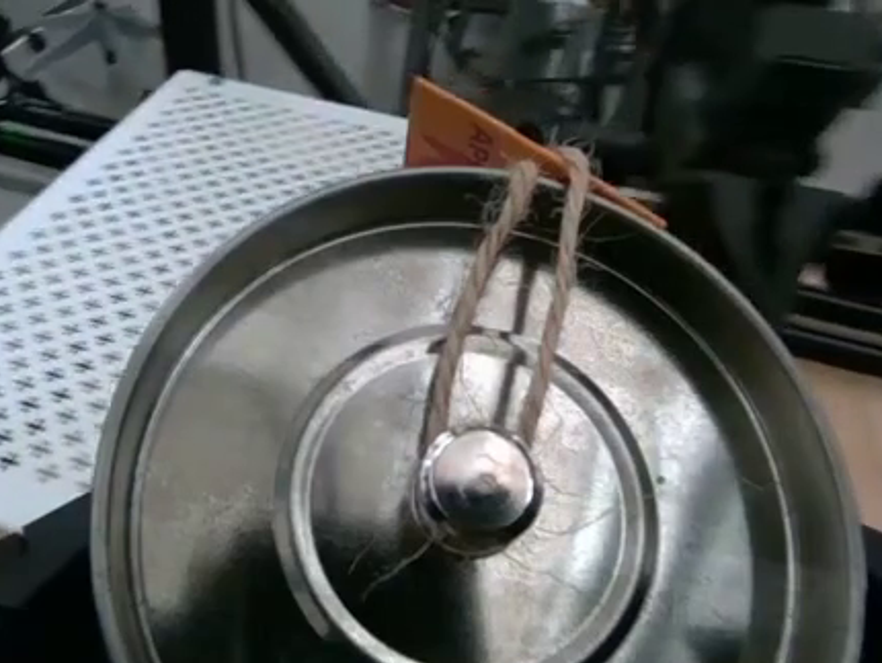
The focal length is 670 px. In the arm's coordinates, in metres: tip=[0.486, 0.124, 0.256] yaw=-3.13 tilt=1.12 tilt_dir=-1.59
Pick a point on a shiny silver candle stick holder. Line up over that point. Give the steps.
Shiny silver candle stick holder: pixel (474, 483)
Going straight down, the gripper lands at: (434, 479)
Error right in the picture ~ -0.001 m
Error up in the picture ~ -0.022 m
Picture right, in the arm's axes = (cos(yaw), sin(yaw)) = (cos(-3.13), sin(-3.13)) = (-1.000, -0.012)
Picture up, in the arm's axes = (-sin(yaw), cos(yaw)) = (0.012, -1.000)
Move = error right * picture right + error up * picture up = -0.001 * (-1.000, -0.012) + (-0.022) * (0.012, -1.000) = (0.001, 0.022) m
New position = tip + move = (0.486, 0.124) + (0.001, 0.022) = (0.487, 0.146) m
Length of the move = sqrt(0.001**2 + 0.022**2) = 0.022 m
Already lined up (within 0.02 m)? 0.022 >= 0.02, so no
